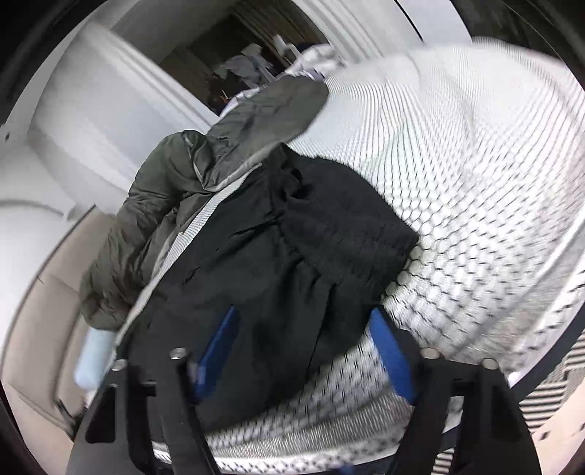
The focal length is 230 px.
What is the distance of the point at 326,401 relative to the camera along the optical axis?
0.393 feet

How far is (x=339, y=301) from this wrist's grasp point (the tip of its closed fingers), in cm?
2.3

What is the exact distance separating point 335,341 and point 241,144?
2.426 feet

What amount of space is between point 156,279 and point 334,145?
30.78 inches

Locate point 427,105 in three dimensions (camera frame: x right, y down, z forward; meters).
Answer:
(0.159, -0.180, 0.203)

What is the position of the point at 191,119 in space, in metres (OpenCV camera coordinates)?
(-0.894, -1.074, 1.466)

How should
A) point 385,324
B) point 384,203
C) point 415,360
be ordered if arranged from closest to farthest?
point 415,360 < point 385,324 < point 384,203

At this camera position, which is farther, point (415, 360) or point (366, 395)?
point (366, 395)

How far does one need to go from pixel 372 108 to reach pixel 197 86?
3.833m

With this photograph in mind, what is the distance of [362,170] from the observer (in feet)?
0.744

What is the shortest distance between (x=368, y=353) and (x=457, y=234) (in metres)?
0.089

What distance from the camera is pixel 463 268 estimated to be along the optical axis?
3.98 inches

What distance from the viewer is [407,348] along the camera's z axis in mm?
79

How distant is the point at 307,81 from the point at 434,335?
100.6 cm

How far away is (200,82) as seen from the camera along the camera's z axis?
106.27 inches

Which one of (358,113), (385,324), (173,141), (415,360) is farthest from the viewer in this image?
(173,141)

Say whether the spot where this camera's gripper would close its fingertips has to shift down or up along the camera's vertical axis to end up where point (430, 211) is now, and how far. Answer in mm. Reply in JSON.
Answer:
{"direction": "up", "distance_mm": 63}

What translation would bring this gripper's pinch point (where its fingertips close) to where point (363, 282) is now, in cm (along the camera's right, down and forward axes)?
(3.8, -1.7, 0.2)

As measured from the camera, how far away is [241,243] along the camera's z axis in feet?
0.854

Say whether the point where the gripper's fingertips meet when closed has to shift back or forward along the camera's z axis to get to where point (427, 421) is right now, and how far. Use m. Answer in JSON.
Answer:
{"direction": "back", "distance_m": 0.087}

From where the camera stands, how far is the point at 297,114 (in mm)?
557

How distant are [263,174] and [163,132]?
181.2cm

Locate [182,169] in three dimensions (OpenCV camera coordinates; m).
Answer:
(-0.465, -0.319, 0.766)

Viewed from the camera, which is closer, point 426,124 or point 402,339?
point 402,339

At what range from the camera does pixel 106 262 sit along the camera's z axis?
2.428ft

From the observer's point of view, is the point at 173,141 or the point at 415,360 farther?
the point at 173,141

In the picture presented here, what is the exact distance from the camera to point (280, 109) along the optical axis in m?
0.727
